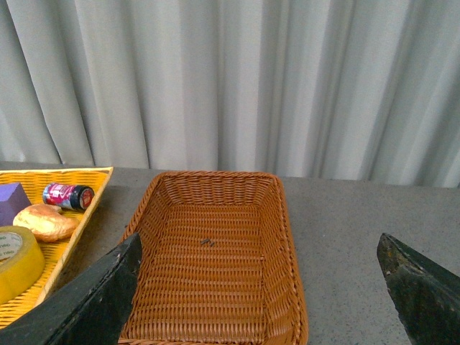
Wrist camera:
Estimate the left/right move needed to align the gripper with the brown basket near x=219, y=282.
I'd say 2.4 cm left.

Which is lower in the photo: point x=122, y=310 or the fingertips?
In the photo, point x=122, y=310 appears lower than the fingertips.

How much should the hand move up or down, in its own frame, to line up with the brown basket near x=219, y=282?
It's 26.5 cm down.

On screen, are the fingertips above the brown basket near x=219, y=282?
Yes.

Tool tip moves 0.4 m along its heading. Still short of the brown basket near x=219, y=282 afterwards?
no

